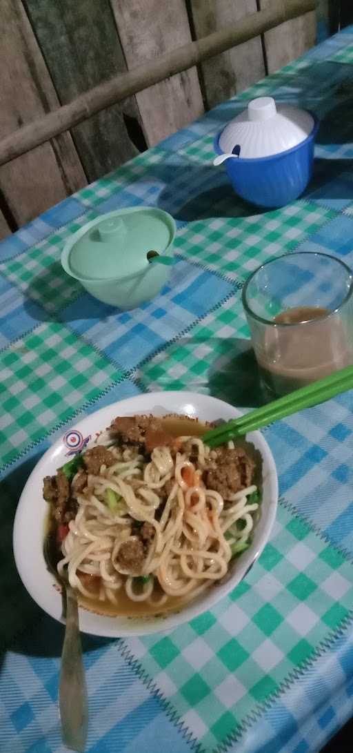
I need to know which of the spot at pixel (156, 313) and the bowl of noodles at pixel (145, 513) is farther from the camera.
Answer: The spot at pixel (156, 313)
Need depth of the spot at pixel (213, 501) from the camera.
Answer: 0.563 metres
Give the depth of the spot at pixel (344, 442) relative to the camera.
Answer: 0.590 metres
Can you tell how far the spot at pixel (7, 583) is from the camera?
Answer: 0.584 metres
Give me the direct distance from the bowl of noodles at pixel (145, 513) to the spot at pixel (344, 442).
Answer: 0.155 metres
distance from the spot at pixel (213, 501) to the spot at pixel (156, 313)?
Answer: 0.248 metres
